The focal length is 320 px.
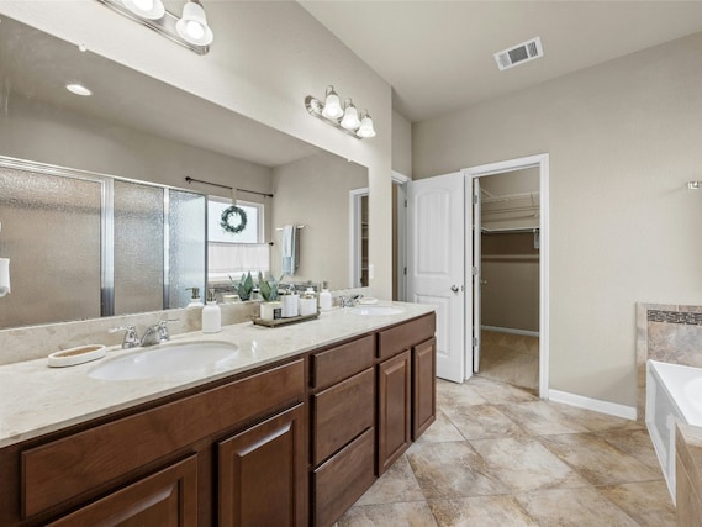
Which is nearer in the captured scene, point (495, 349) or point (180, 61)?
point (180, 61)

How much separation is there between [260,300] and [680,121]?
307 cm

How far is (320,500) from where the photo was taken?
130cm

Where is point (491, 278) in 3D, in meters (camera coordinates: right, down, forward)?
(2.31, 0.25, 5.37)

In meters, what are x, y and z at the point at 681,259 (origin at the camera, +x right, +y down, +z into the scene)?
(2.29, -0.02, 2.29)

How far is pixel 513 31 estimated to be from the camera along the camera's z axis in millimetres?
2199

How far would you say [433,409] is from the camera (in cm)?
224

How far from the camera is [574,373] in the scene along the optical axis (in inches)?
106

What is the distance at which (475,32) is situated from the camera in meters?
2.20

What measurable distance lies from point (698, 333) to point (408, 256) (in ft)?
7.13

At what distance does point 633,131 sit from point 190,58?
299 centimetres

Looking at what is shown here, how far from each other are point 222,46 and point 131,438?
1.63 m

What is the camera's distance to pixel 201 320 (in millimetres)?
1447

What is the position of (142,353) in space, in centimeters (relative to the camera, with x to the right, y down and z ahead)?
(-75, 32, 113)

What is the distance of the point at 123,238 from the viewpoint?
1.23 metres

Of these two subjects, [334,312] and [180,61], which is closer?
[180,61]

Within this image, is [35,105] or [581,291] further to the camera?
[581,291]

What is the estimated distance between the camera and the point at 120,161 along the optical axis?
123 centimetres

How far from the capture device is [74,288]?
1.11 meters

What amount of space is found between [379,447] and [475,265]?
2.12m

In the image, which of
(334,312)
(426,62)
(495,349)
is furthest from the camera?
(495,349)

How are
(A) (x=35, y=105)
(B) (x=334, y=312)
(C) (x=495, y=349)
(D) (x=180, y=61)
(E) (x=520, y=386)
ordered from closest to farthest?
(A) (x=35, y=105)
(D) (x=180, y=61)
(B) (x=334, y=312)
(E) (x=520, y=386)
(C) (x=495, y=349)

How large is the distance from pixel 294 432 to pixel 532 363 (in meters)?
3.41
